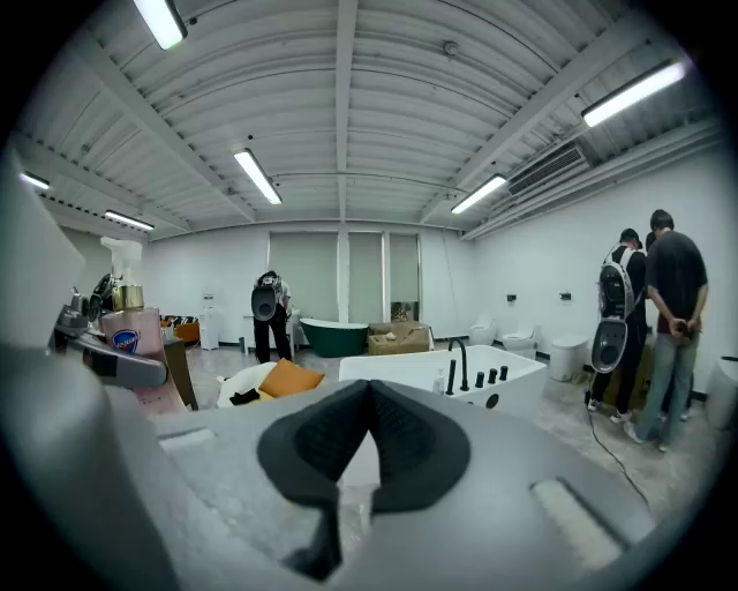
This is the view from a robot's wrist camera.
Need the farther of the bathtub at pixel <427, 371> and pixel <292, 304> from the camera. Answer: Pixel <292, 304>.
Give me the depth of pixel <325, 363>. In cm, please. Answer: Roughly 271 cm.
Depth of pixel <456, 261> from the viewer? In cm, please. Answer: Roughly 393 cm.
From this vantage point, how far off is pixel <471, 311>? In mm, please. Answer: Roughly 3932 mm.
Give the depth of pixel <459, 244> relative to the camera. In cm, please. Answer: Roughly 396 cm.
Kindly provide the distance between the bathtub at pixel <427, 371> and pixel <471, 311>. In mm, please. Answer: Roughly 3163 mm.
